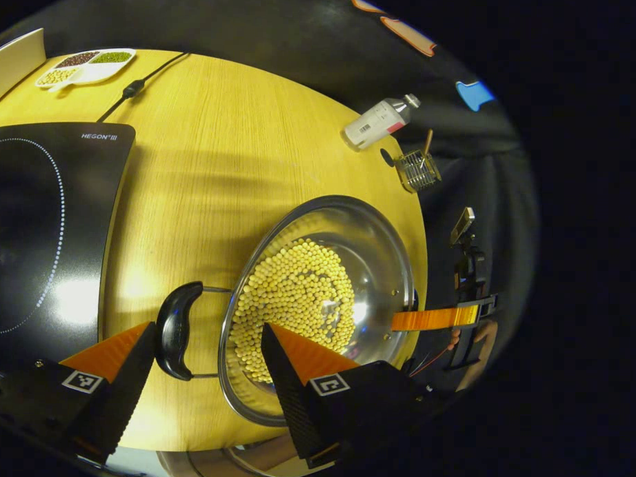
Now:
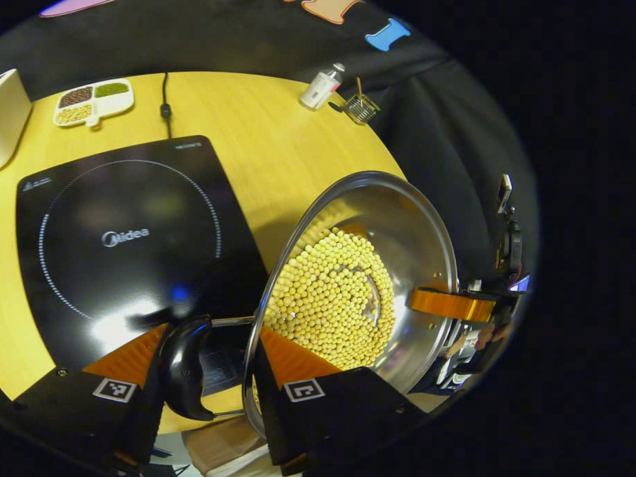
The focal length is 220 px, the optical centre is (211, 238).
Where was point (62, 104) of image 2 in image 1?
[60, 64]
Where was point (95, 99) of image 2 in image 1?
[87, 65]
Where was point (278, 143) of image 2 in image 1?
[269, 169]
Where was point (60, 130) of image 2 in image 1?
[38, 90]
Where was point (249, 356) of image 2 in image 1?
on the gripper
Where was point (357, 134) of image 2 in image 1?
[396, 196]
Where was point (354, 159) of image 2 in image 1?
hidden
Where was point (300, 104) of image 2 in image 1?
[341, 135]
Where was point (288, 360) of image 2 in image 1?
on the gripper
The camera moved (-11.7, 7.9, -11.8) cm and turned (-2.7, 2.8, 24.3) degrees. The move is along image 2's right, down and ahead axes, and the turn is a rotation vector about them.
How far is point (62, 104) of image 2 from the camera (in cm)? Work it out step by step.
Same point in image 1: (60, 64)
Lens distortion: too large to triangulate
Depth ≈ 27.9 cm
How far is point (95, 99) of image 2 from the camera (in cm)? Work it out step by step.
Same point in image 1: (87, 65)
Lens distortion: too large to triangulate
Depth ≈ 29.9 cm
